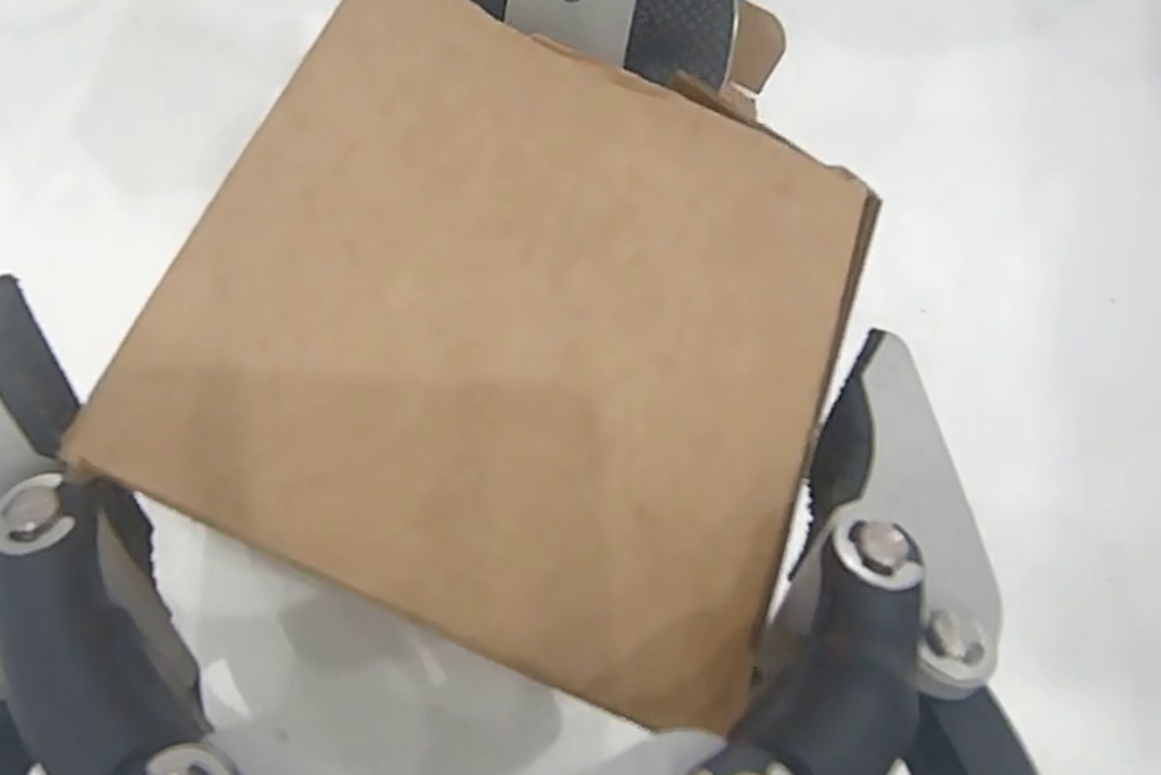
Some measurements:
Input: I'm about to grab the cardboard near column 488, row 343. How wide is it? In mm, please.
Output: 85 millimetres
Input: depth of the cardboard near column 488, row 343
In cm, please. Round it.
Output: 10 centimetres
